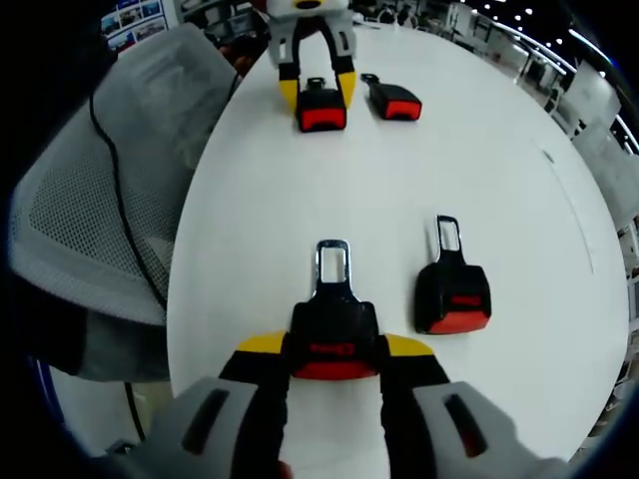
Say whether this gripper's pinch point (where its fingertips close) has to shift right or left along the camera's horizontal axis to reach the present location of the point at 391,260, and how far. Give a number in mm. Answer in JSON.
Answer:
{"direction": "right", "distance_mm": 44}

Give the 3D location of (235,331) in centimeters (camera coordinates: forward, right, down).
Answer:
(12.8, -6.3, 6.1)

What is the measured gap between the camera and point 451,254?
0.133 meters

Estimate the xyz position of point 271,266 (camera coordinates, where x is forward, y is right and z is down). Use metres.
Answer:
(0.147, -0.039, 0.017)

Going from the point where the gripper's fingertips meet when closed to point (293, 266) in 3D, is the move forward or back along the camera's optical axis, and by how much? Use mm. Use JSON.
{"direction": "forward", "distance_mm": 21}

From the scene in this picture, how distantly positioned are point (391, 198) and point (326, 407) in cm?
16.7

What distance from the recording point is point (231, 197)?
0.565 ft

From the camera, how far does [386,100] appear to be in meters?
0.190

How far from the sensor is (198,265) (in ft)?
0.481

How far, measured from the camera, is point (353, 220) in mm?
161

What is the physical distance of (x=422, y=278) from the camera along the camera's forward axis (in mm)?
130

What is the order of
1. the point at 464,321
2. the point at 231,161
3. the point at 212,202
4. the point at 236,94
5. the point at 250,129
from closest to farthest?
the point at 464,321 < the point at 212,202 < the point at 231,161 < the point at 250,129 < the point at 236,94

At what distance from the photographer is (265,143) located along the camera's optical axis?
201 millimetres

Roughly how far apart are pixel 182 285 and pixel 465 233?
0.798 ft

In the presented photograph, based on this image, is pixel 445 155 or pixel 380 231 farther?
pixel 445 155

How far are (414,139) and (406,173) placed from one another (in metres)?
0.061

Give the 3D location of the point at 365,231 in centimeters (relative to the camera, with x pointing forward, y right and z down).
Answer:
(15.7, 3.0, -0.9)

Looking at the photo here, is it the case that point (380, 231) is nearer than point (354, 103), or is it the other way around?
point (380, 231)

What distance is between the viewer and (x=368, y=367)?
9.8 centimetres

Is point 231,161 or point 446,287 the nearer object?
point 446,287

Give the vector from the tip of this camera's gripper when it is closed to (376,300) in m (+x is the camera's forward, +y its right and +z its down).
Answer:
(0.011, 0.030, -0.023)

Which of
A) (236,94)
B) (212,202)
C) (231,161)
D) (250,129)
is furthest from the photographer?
(236,94)

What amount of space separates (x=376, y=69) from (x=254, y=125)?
28.4 centimetres

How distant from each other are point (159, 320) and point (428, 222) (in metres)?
0.245

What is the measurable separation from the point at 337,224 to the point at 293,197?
44mm

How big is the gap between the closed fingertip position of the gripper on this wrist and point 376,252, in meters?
0.069

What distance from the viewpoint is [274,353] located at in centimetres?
8.2
